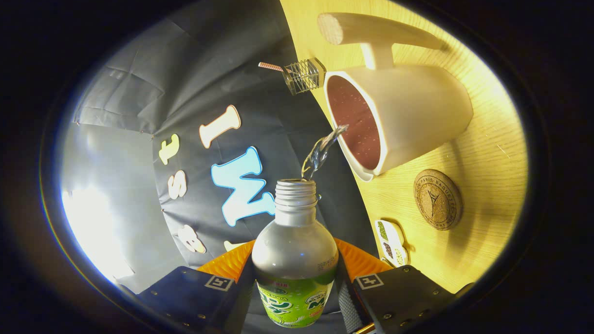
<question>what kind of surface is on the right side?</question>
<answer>a light wooden surface</answer>
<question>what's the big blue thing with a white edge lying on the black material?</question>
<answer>a letter w or m</answer>
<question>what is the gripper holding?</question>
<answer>it's holding a white and green bottle with its cap off.</answer>
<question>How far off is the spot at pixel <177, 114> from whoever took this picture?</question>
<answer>82.5 cm, roughly.</answer>
